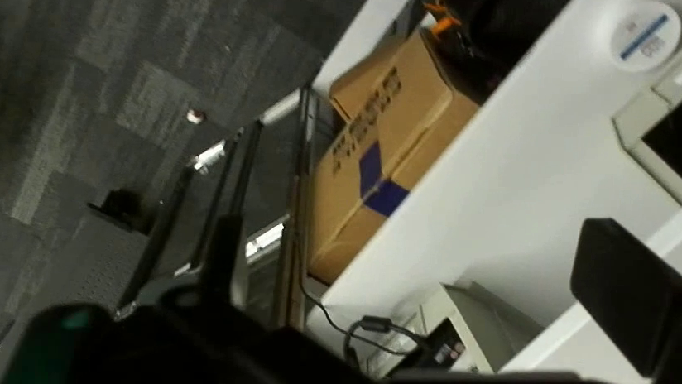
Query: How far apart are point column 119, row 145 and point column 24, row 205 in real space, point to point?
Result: around 0.43 metres
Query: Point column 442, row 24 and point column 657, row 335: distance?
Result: around 0.83 metres
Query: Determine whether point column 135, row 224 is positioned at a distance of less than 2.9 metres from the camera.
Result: yes
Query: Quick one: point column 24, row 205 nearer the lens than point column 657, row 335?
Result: no
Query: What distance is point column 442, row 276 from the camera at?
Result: around 0.75 metres
